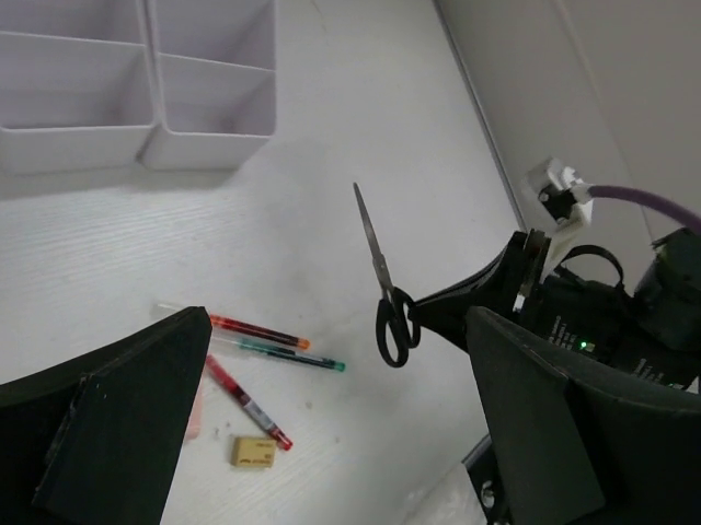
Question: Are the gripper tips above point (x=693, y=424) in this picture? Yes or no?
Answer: Yes.

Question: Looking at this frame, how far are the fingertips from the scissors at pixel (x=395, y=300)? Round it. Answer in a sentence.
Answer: The scissors at pixel (x=395, y=300) are located 9 inches from the end effector's fingertips.

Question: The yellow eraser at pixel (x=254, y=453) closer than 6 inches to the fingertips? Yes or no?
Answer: no

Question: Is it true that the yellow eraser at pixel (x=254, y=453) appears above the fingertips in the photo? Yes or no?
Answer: No.

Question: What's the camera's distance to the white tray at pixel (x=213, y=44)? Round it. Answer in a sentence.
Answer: The distance from the camera to the white tray at pixel (x=213, y=44) is 14 inches.

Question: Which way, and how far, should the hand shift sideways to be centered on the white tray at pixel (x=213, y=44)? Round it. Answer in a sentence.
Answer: Laterally, the white tray at pixel (x=213, y=44) lies away from the gripper tips by 4 inches to the left.

